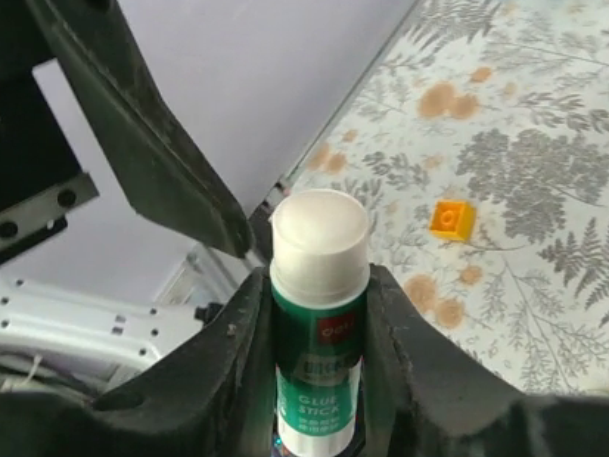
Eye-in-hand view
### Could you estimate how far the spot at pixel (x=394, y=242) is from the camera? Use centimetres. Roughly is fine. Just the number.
64

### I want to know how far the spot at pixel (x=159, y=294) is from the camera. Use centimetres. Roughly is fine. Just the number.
89

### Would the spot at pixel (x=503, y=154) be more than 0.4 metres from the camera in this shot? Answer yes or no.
Yes

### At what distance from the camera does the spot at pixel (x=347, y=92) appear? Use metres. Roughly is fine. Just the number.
0.83

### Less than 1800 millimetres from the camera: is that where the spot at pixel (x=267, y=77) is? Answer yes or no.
Yes

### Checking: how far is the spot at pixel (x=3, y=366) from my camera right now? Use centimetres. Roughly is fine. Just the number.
66

